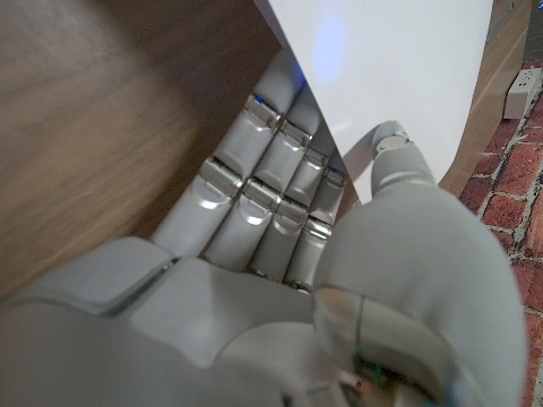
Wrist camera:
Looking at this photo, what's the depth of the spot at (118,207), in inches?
The camera is 5.2 inches from the spot at (118,207).

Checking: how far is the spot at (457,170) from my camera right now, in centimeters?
The depth is 48.1 centimeters.

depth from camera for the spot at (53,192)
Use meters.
Roughly 0.116 meters.

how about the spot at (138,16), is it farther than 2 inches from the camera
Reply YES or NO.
YES

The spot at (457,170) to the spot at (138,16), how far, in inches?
Approximately 22.3 inches.

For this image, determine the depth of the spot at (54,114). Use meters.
Roughly 0.112 meters from the viewpoint.

